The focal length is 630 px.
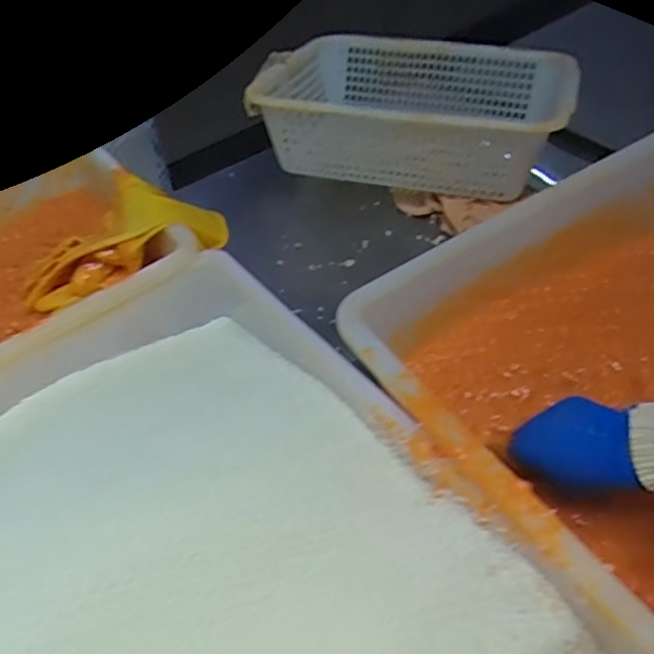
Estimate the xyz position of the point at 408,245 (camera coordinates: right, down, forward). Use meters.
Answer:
(0.113, -0.113, 0.875)

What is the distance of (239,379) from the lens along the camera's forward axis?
61.3 cm

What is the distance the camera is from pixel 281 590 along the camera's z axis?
0.46 m

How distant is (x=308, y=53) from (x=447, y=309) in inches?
22.57

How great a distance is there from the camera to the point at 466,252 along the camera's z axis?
2.203 feet

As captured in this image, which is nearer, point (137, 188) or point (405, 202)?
point (137, 188)

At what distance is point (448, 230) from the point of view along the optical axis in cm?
89.6

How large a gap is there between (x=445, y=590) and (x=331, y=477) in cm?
12.0

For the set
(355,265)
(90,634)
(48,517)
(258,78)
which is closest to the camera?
(90,634)

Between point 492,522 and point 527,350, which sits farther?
point 527,350

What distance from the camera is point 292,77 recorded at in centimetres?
102.0

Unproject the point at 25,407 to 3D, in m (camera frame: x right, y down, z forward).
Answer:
(-0.310, 0.082, 0.645)

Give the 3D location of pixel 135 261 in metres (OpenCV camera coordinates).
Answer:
(-0.225, -0.077, 0.740)

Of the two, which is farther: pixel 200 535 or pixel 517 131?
pixel 517 131

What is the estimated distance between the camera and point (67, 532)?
495 mm

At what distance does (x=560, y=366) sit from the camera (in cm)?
66.3

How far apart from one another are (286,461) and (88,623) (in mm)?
183

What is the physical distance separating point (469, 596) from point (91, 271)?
0.56 meters

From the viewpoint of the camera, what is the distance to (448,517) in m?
0.48

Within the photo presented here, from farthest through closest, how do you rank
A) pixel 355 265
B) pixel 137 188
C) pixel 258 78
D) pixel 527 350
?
pixel 258 78, pixel 355 265, pixel 137 188, pixel 527 350

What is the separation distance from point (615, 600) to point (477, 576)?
0.10m

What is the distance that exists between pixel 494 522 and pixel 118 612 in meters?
0.27

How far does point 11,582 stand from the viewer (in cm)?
47.2
